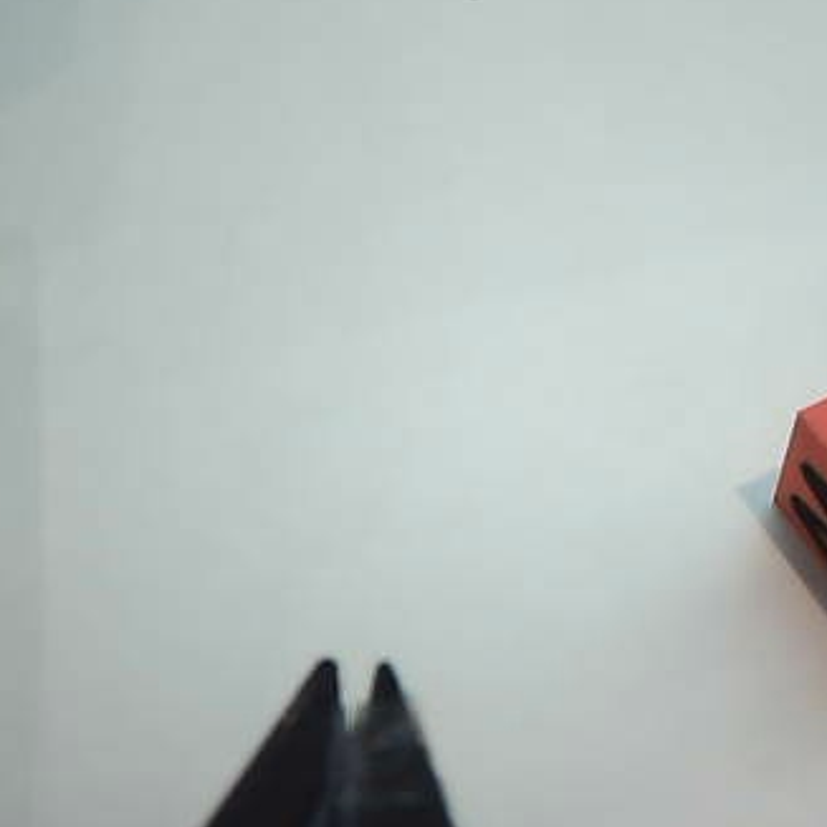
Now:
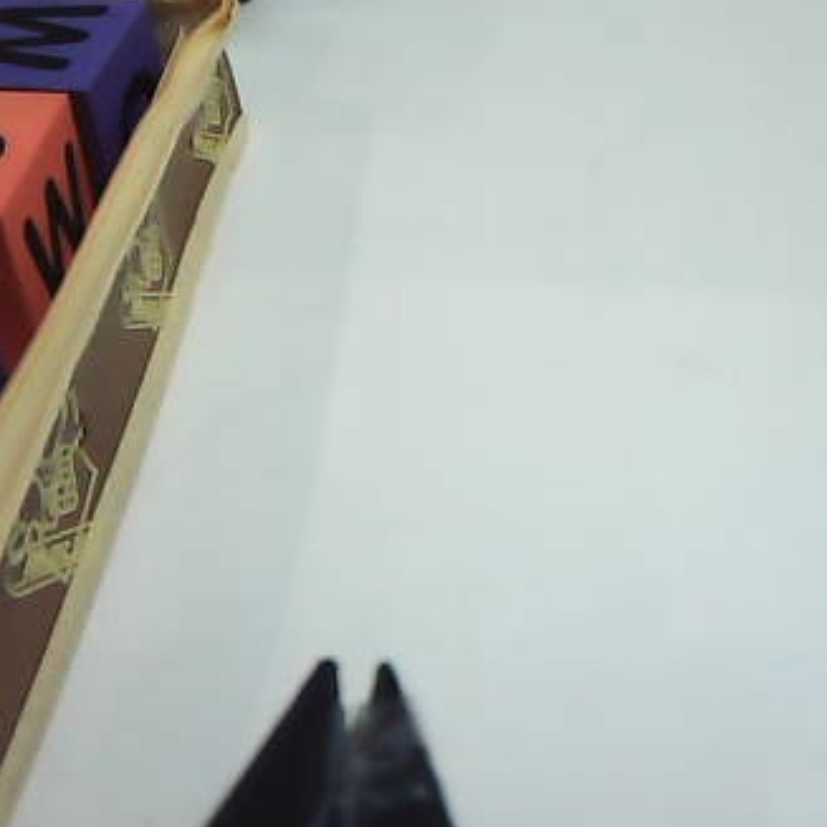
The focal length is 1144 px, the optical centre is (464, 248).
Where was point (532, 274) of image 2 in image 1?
[189, 360]
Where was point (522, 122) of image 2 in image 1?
[164, 204]
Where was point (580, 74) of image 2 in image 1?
[208, 137]
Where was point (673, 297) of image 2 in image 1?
[301, 349]
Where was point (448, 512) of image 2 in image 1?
[148, 597]
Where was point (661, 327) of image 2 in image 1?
[293, 381]
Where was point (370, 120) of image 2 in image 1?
[34, 238]
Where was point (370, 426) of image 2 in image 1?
[79, 542]
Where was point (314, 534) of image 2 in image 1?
[52, 648]
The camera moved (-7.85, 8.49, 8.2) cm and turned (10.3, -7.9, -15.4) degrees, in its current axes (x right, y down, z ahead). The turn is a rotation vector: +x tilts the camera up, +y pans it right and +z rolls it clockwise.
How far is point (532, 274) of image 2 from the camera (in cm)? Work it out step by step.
Same point in image 1: (189, 360)
Lens distortion: small
With the camera's turn undone = (189, 360) rotated by (-10.3, 7.9, 15.4) degrees = (297, 508)
Shift in x = 297 − 532 = -235 px
Pixels from centre = 297 − 464 = -167 px
Depth = (focal length × move right − pixels from centre × move ahead) / shift = (1144 × (-7.85) − (-167) × 8.2) / (-235) = (-8980.4 − (-1369.4)) / (-235) = -7611 / (-235) = 32.4 cm
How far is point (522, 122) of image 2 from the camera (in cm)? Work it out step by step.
Same point in image 1: (164, 204)
Lens distortion: small
With the camera's turn undone = (164, 204) rotated by (-10.3, 7.9, 15.4) degrees = (320, 351)
Shift in y = 351 − 122 = 229 px
Pixels from centre = 351 − 248 = 103 px
Depth = (focal length × move down − pixels from centre × move ahead) / shift = (1144 × 8.49 − 103 × 8.2) / 229 = (9712.56 − 844.6) / 229 = 8867.96 / 229 = 38.7 cm
